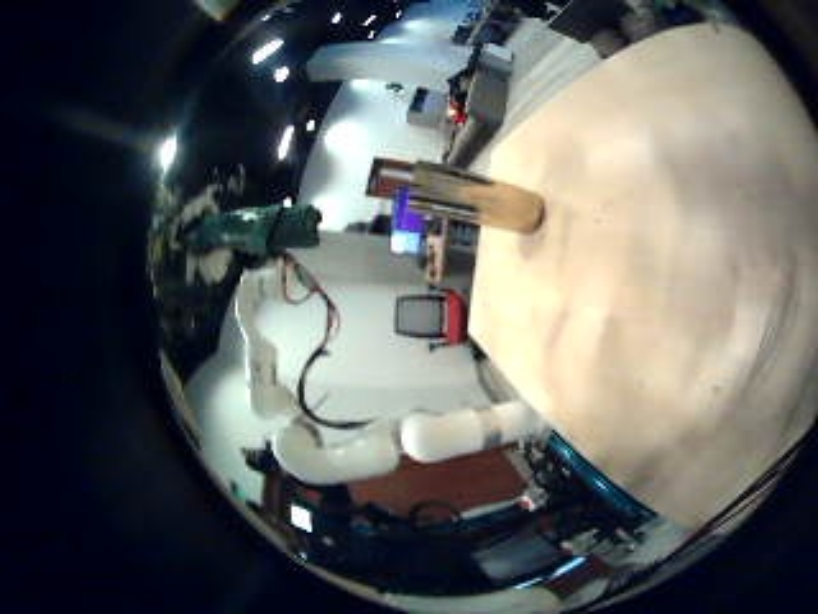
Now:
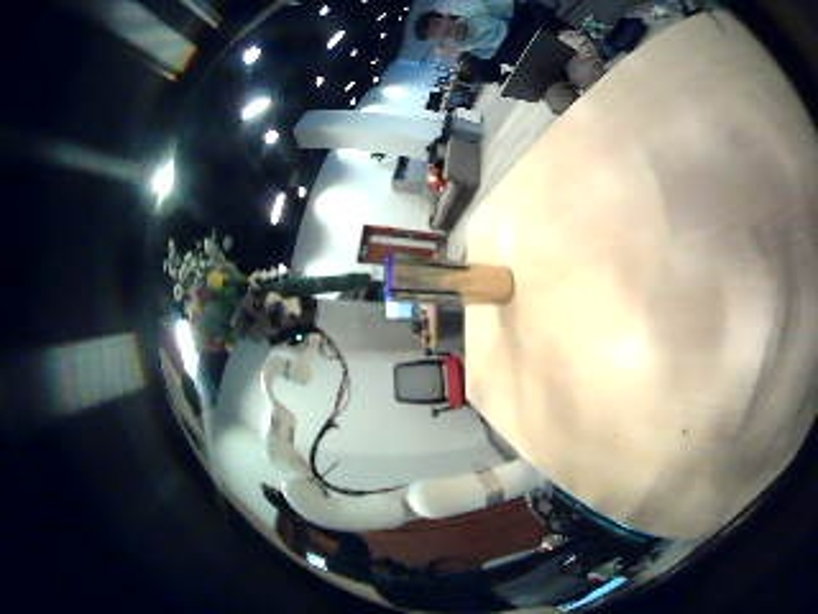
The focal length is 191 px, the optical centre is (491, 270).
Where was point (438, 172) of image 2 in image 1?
[459, 106]
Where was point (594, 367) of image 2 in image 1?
[627, 305]
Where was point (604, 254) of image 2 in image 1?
[656, 185]
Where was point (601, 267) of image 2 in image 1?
[652, 197]
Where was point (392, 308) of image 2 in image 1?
[398, 242]
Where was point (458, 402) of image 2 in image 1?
[457, 339]
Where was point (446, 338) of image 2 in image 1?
[451, 276]
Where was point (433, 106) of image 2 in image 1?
[459, 40]
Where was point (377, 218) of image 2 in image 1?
[388, 152]
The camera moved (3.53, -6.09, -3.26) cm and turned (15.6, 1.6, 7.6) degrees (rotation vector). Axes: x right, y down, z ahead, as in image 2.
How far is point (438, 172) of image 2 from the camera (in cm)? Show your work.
Same point in image 1: (459, 106)
Lens distortion: too large to triangulate
Depth by eye ≈ 290.5 cm
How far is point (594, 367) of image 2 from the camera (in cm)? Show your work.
Same point in image 1: (627, 305)
Lens distortion: too large to triangulate
Depth by eye ≈ 24.3 cm
